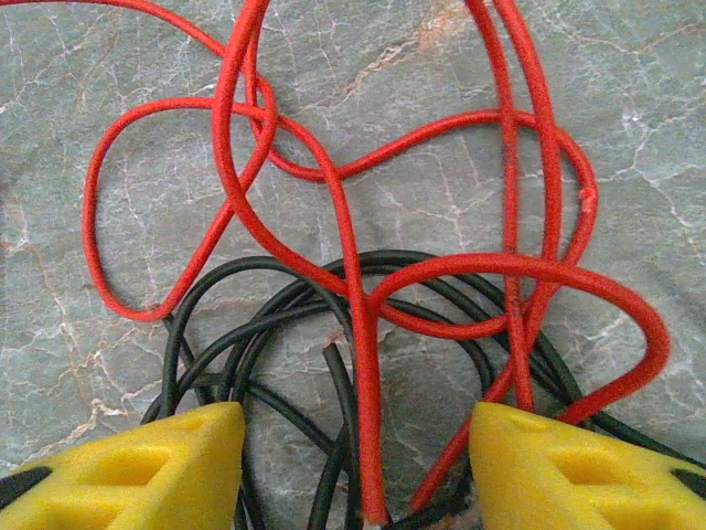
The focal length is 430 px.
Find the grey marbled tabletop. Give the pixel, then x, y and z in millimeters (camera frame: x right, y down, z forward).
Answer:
(618, 144), at (59, -26, 96)

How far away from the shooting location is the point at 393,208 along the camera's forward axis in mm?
111

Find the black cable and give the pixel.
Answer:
[264,263]

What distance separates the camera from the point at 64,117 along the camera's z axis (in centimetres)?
15.0

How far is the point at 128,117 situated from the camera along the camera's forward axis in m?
0.13

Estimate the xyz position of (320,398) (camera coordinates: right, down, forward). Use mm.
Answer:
(-10, 36, 112)

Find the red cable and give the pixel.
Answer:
(342, 254)

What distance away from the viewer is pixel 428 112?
0.11m

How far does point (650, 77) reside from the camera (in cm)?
9.6

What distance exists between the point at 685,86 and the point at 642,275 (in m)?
0.04

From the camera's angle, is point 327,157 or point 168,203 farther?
point 168,203

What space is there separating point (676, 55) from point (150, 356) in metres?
0.16

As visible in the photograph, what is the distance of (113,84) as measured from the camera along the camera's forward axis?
0.474ft

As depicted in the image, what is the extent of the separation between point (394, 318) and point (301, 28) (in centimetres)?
8.8

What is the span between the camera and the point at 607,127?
0.319ft

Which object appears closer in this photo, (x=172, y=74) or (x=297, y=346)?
(x=297, y=346)

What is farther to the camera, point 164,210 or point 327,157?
point 164,210

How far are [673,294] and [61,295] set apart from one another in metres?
0.17

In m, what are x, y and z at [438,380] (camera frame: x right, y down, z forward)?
(0.019, 0.029, 0.104)

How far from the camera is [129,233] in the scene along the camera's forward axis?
5.37 inches
